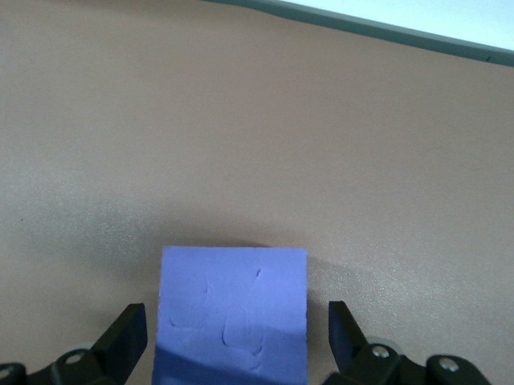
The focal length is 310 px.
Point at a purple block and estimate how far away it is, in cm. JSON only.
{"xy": [233, 314], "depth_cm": 12.6}
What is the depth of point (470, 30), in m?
0.214
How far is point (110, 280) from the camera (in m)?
0.190
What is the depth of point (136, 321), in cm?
13.7
